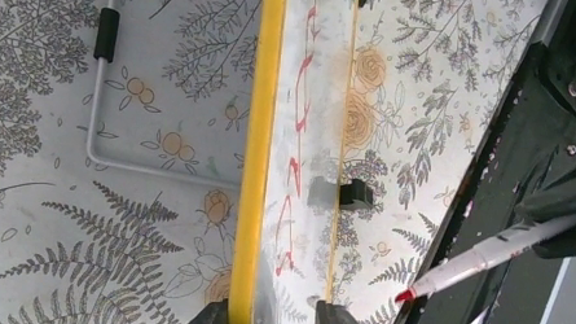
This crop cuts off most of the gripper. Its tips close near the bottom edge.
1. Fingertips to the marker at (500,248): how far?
about 10.0 cm
